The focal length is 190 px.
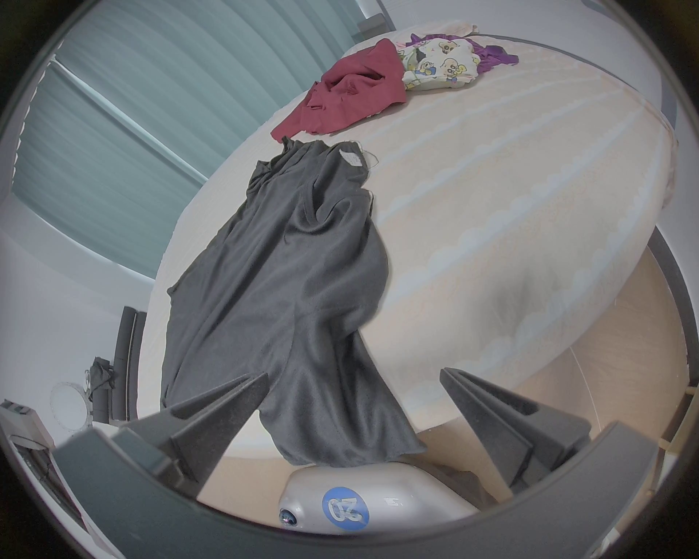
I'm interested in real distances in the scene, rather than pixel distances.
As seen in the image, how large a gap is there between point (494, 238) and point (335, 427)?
18.8 centimetres

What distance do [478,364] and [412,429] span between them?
6.3 cm

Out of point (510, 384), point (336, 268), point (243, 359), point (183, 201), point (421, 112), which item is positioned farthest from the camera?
point (183, 201)

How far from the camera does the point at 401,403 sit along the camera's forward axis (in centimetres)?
11.5

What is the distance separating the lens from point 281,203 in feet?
0.879

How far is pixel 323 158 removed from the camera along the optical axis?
26.1 cm

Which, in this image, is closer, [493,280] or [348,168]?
[493,280]

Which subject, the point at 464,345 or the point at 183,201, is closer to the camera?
the point at 464,345

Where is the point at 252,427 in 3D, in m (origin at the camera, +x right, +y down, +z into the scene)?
(-0.103, 0.157, 0.156)

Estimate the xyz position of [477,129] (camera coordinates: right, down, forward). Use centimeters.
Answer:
(15.4, -18.1, 16.2)

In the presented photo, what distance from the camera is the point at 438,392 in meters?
0.108

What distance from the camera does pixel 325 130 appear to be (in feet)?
0.976

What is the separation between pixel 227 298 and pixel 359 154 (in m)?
0.272

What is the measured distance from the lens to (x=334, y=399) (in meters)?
0.126

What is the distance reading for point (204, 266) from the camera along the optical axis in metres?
0.348

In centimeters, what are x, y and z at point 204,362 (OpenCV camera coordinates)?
(-22.1, 12.4, 23.0)

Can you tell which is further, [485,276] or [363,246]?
[363,246]

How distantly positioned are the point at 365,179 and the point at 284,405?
25.4 cm

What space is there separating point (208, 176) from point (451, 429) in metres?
1.987

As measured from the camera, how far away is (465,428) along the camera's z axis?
93 mm

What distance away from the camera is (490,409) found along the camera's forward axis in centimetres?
5.0

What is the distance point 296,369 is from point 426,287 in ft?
0.408

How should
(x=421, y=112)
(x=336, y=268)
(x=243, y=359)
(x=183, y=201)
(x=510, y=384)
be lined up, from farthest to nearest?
(x=183, y=201)
(x=421, y=112)
(x=243, y=359)
(x=336, y=268)
(x=510, y=384)
